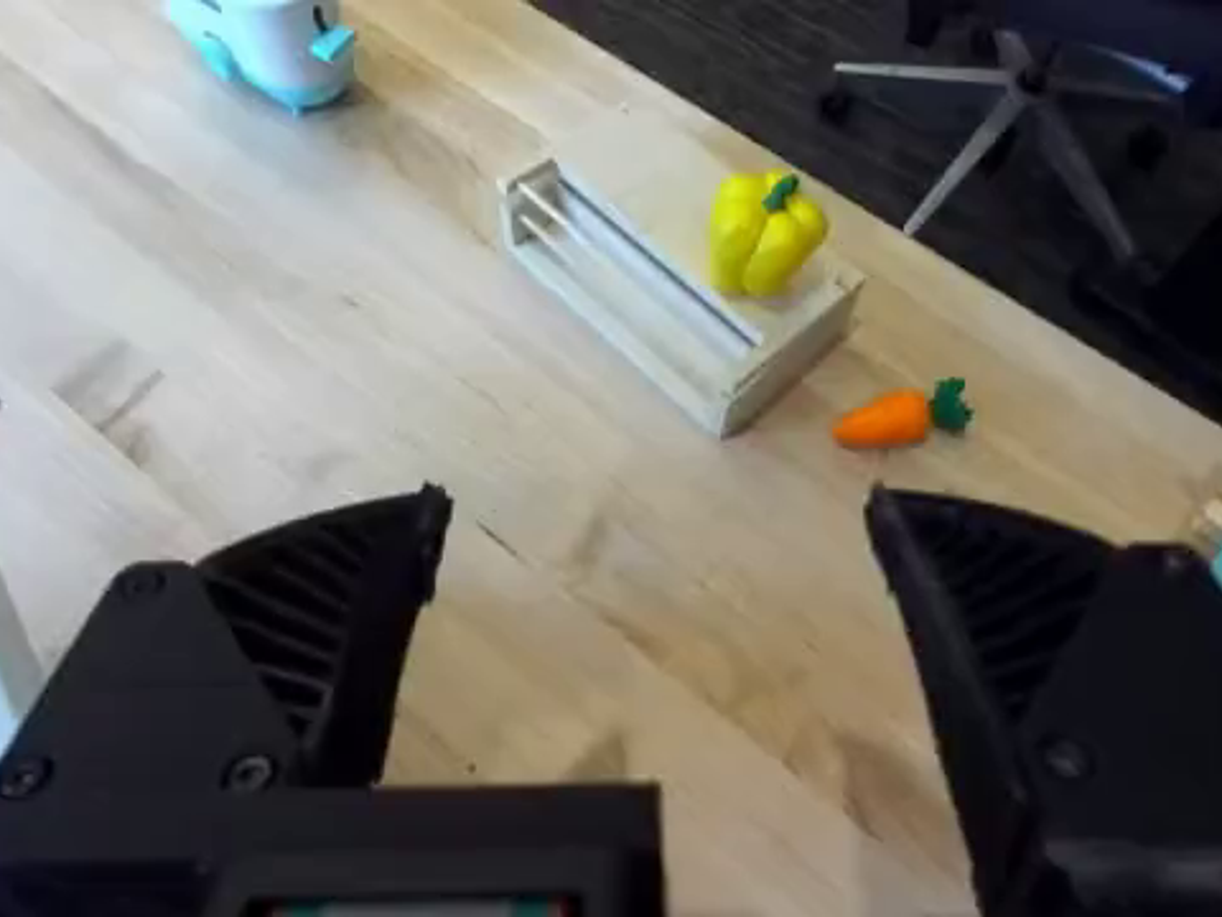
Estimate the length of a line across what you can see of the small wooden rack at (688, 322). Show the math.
Actual size ≈ 19.4 cm
Edge pixels: (552, 151), (806, 371)
Size in the image = √((806 − 552)² + (371 − 151)²) = 336 px
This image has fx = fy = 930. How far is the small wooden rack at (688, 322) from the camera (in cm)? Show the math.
Depth = focal length × actual size / size in the image = 930 × 19.4 / 336 = 53.7 cm
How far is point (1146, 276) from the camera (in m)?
1.522
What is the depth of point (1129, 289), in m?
1.574
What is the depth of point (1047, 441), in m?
0.540
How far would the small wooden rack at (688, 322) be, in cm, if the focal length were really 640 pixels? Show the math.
Depth = focal length × actual size / size in the image = 640 × 19.4 / 336 = 37.0 cm
